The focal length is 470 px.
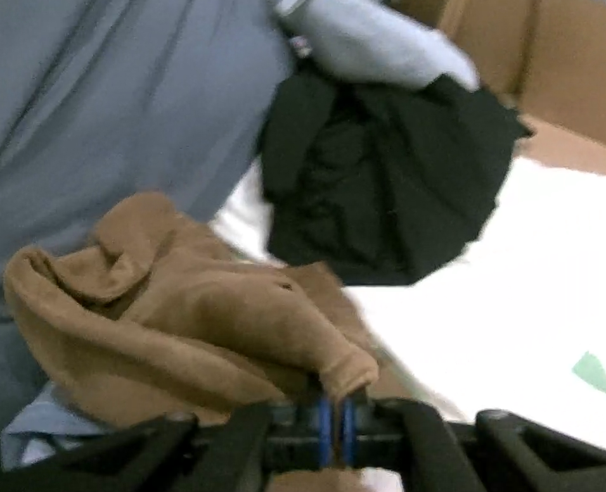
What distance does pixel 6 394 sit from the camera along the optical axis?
1.045ft

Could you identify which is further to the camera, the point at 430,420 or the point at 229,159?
the point at 229,159

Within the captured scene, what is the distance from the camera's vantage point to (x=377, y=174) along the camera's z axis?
1.448 feet

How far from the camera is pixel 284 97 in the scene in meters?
0.48

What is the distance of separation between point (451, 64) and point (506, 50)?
233mm

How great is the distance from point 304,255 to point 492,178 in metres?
0.20

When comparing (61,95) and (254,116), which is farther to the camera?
(254,116)

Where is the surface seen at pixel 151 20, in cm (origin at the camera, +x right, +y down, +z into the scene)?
(-14.4, -21.0, 38.4)

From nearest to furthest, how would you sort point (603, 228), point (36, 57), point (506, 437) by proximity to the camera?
1. point (506, 437)
2. point (36, 57)
3. point (603, 228)

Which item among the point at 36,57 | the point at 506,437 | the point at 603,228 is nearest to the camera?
the point at 506,437

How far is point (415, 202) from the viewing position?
1.404 ft

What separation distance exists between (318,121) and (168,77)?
16.0cm

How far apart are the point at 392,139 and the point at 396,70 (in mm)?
85

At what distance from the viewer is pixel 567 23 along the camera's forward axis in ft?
1.73

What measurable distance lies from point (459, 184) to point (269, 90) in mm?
224

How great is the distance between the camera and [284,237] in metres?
0.46

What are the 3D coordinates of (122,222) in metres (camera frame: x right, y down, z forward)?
(-0.148, -0.020, 0.363)

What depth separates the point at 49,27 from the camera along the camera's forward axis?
31.2 centimetres

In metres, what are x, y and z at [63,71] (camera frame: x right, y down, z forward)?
(-0.202, -0.147, 0.337)

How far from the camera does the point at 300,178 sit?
46.8cm

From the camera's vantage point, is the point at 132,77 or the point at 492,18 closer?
the point at 132,77

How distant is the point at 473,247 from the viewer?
0.45 metres

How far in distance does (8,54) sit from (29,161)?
92 mm
